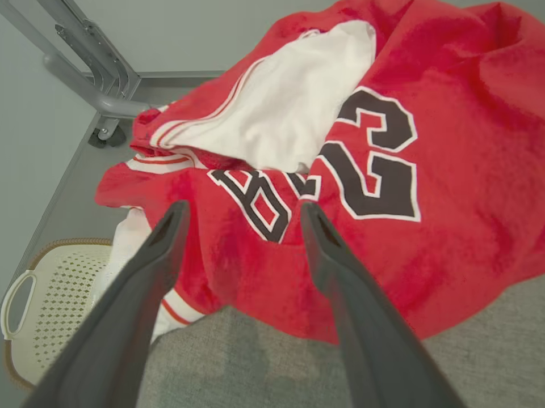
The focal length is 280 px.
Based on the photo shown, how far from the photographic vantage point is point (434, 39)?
184 millimetres

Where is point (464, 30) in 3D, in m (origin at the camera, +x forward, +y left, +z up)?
(0.184, -0.122, 0.111)

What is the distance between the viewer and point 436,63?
0.624ft

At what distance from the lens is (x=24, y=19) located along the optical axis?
1.450 ft

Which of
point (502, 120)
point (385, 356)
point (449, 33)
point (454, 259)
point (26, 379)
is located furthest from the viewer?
point (26, 379)

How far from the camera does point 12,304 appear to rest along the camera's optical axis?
414 millimetres

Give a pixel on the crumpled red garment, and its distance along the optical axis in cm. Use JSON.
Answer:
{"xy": [469, 186], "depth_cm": 14.9}

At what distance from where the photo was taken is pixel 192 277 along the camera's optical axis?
0.146 meters

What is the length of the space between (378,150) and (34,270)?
0.578m

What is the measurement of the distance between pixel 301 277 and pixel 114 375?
0.299 ft

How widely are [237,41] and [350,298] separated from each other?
58.9cm

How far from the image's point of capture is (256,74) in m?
0.176

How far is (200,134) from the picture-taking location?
150mm

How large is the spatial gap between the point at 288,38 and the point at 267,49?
21 millimetres

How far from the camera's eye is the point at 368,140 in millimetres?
170

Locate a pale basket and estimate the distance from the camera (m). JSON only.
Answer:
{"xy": [55, 294], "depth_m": 0.476}

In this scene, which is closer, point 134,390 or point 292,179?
point 134,390

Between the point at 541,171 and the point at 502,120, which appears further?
the point at 502,120

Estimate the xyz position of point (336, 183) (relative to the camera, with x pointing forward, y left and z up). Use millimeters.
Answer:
(153, -34, 11)
